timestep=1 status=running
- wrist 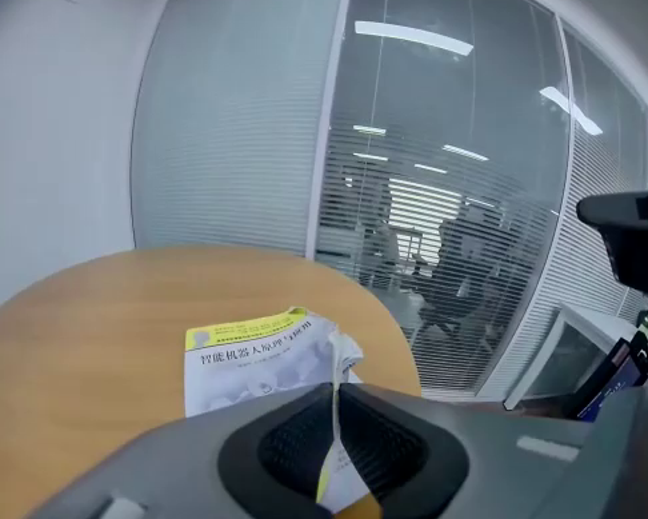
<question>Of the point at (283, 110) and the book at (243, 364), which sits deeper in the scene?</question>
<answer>The point at (283, 110).</answer>
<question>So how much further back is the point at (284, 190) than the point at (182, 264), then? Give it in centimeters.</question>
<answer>27.2 centimetres.</answer>
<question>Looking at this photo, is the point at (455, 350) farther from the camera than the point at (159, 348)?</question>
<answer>Yes.</answer>
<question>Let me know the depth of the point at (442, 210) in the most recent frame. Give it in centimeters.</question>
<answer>70.8 centimetres.</answer>
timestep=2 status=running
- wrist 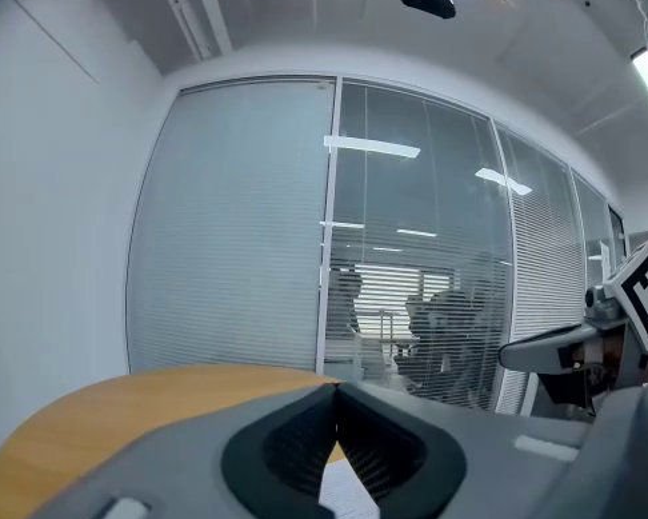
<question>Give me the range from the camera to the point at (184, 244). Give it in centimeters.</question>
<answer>90.7 centimetres.</answer>
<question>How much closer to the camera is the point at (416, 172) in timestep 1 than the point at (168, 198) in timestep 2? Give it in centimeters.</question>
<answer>25.3 centimetres.</answer>
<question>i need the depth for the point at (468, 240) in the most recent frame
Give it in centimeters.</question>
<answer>94.3 centimetres.</answer>
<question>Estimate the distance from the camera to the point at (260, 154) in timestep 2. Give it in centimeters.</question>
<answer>99.2 centimetres.</answer>
